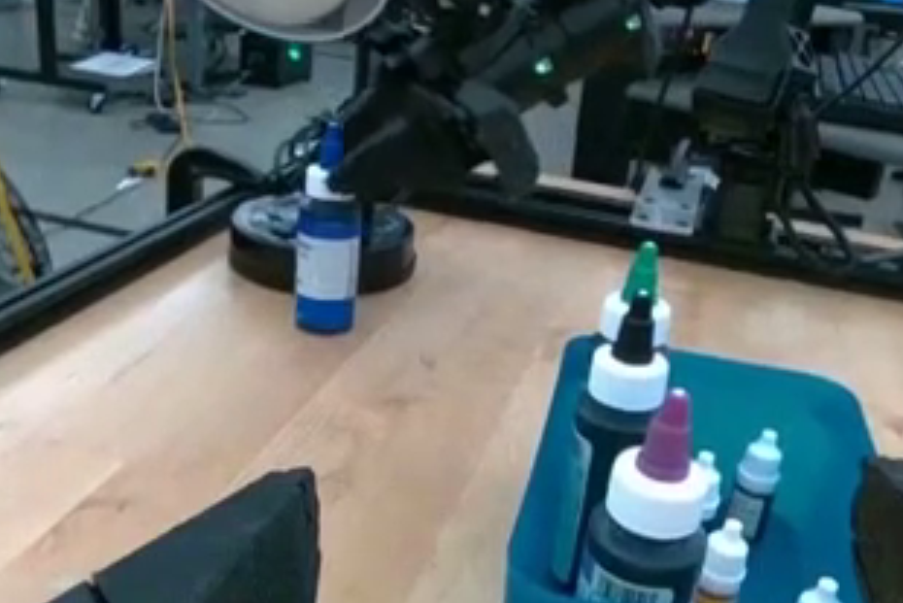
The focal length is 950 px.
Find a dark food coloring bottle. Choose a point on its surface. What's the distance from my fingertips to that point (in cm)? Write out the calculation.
Where the fingertips would meet: pixel (579, 486), depth ≈ 11.0 cm
Dark food coloring bottle: pixel (642, 563), depth ≈ 28.3 cm
Ahead = object depth - fingertip depth = 28.3 - 11.0 = 17.3 cm
Right of the fingertips ≈ 3.5 cm
Down from the fingertips ≈ 5.4 cm
Straight-line distance = √(ahead² + right² + down²) = √(17.3² + 3.5² + 5.4²) = 18.5 cm
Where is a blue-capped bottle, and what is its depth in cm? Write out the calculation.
Pixel: (330, 211)
Edges: (327, 123), (327, 333)
Span in pixels = 333 - 123 = 210 px
True span ≈ 12.2 cm
Depth = focal length · true span / span in pixels = 950 · 12.2 / 210 = 55.2 cm
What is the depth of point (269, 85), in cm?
388.9
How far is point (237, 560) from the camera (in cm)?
8.0
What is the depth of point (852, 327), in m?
0.67
